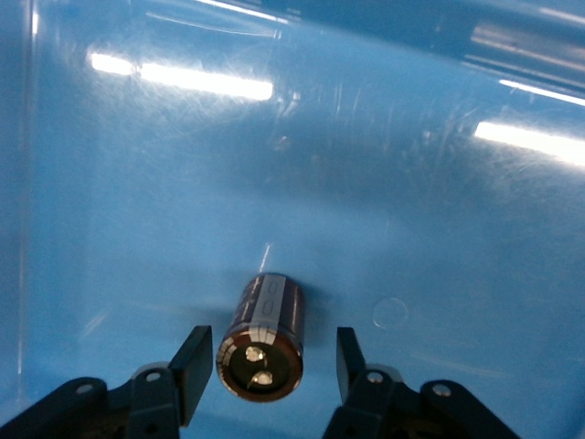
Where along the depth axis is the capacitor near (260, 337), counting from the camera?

118 mm

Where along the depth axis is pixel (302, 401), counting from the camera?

180 mm

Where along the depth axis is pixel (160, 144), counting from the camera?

147 mm

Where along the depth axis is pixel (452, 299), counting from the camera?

162 mm

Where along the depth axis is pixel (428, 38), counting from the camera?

131 mm

